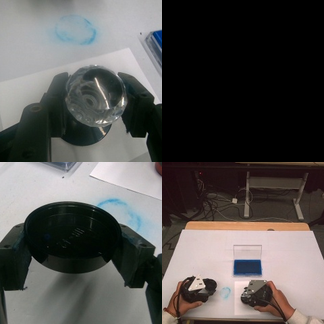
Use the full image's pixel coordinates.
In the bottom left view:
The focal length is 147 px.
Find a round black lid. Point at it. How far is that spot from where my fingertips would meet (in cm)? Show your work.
Where the fingertips would meet: at (68, 236), depth ~ 10.8 cm
Round black lid: at (72, 241), depth ~ 9.8 cm
Ahead = object depth - fingertip depth = 9.8 - 10.8 = -1.0 cm
Right of the fingertips ~ 0.2 cm
Down from the fingertips ~ 0.3 cm
Distance = sqrt(ahead**2 + right**2 + down**2) = sqrt((-1.0)**2 + 0.2**2 + 0.3**2) = 1.1 cm
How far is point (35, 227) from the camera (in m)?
0.10
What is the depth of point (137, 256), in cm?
7.2
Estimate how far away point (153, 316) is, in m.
0.06
